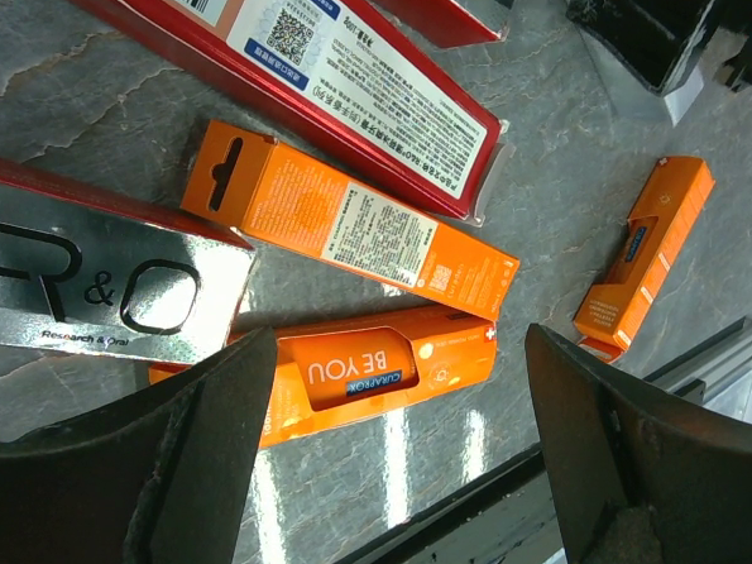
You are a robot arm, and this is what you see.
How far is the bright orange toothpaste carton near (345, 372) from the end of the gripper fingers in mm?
~99 millimeters.
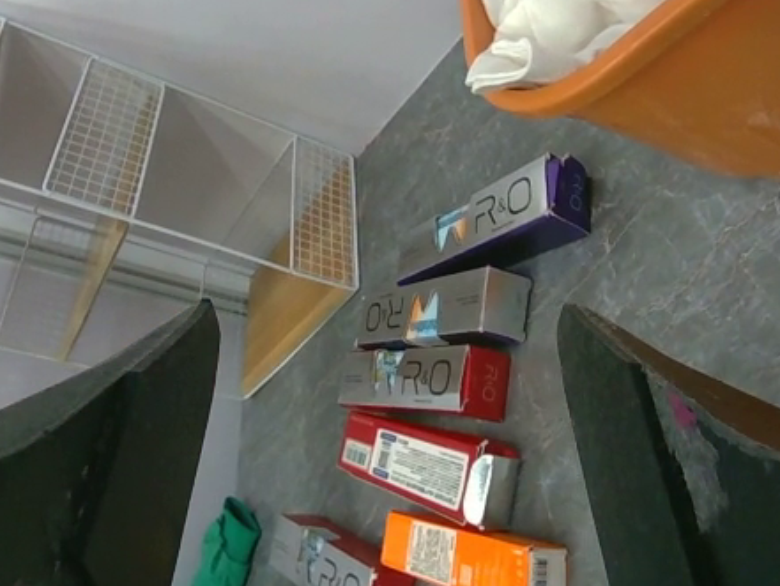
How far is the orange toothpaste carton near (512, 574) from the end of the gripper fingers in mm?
~318 millimeters.
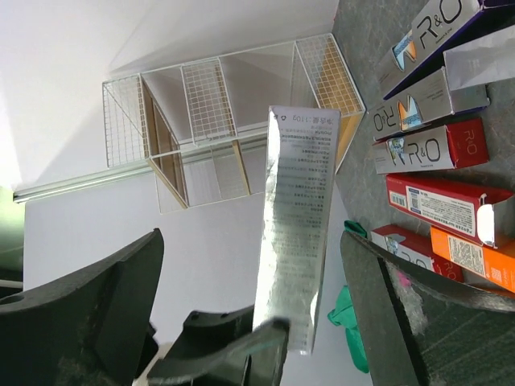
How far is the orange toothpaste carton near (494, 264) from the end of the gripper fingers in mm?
~296 millimeters.
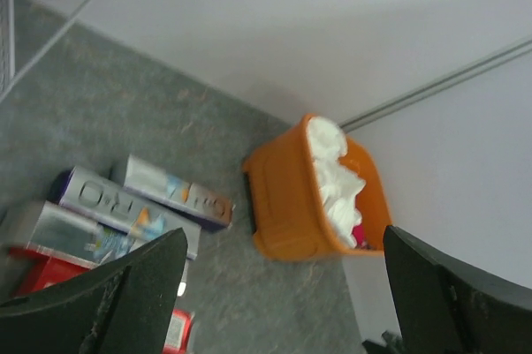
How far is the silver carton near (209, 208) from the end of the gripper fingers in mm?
~403 millimeters.
